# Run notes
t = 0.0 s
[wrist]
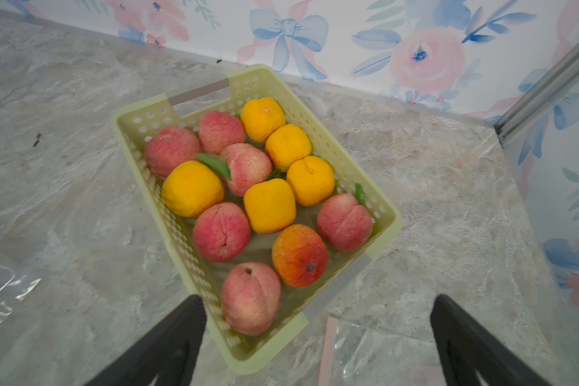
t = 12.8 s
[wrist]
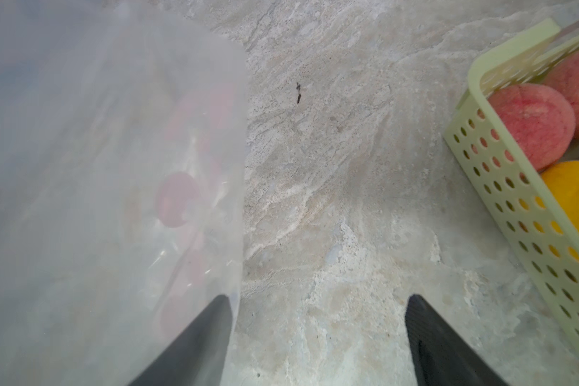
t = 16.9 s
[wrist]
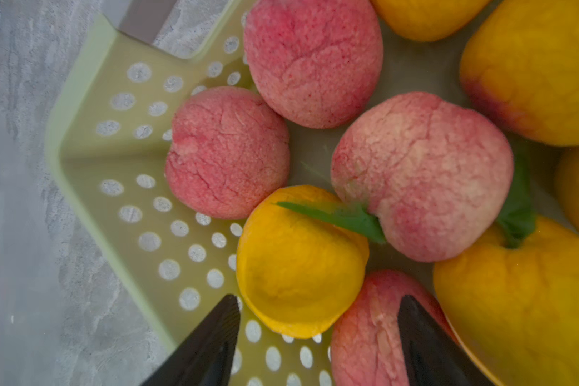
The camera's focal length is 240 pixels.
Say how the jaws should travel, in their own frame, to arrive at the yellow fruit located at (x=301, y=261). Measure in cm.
Should be 0.9 centimetres to the left, 1.3 centimetres up and 1.0 centimetres forward.
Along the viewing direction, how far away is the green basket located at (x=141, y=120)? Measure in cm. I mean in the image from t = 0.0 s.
The depth is 29.5 centimetres.
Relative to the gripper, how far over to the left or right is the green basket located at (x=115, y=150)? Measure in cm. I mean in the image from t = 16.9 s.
For the green basket located at (x=115, y=150): 9.9 centimetres to the left.
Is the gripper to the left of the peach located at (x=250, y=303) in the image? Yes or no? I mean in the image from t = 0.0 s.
No
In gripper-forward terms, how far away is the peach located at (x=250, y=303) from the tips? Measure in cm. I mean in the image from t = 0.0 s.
Close to 9.1 centimetres.
